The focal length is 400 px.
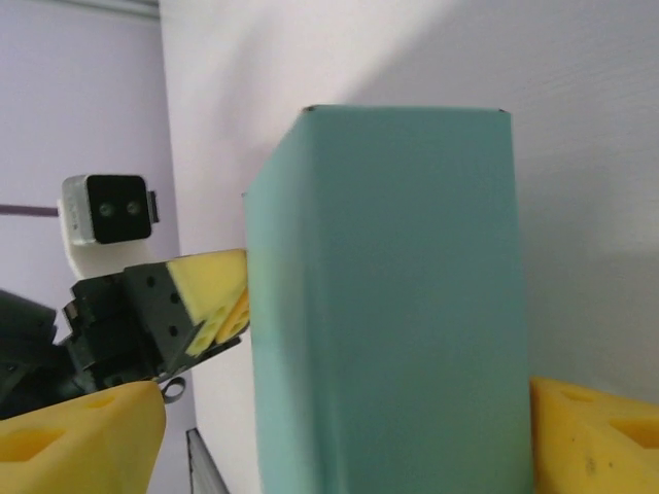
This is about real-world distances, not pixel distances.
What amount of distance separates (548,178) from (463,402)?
6.7cm

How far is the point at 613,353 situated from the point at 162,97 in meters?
0.69

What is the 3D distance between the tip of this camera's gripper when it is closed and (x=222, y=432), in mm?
426

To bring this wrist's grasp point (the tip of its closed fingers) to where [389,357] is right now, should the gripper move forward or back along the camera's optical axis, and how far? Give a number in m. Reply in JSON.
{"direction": "back", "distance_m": 0.026}

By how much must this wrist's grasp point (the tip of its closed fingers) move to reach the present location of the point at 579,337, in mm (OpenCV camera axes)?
(63, -12, 9)

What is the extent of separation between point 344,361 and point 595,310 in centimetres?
7.1

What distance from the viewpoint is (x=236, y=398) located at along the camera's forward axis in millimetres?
397

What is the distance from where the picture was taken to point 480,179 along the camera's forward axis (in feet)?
0.23

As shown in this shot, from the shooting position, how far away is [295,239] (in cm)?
7.7

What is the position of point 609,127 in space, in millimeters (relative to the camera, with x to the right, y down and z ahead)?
(64, -28, 92)

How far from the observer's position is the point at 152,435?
0.09 meters

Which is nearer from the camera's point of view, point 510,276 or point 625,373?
point 510,276

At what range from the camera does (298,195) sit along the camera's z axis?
0.07 metres

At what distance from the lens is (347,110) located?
0.219 feet

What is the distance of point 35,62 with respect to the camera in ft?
1.85

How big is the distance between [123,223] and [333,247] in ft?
0.69

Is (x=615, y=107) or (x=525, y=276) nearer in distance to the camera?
(x=615, y=107)

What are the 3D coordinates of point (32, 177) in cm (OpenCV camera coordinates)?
(-42.9, -9.8, 57.0)

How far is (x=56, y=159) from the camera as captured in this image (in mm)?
582

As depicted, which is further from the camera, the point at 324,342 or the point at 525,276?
the point at 525,276

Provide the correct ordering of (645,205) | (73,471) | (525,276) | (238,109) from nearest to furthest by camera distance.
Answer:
(73,471) < (645,205) < (525,276) < (238,109)

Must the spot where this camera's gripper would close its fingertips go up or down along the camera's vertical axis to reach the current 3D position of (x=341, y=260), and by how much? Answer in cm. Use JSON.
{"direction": "up", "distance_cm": 3.3}

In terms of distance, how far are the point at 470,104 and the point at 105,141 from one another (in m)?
0.63

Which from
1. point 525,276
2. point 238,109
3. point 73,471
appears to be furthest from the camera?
point 238,109

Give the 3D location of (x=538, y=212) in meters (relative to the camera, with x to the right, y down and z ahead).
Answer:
(0.056, -0.009, 0.109)

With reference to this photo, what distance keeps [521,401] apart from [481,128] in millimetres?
50

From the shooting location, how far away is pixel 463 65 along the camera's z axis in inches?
4.98
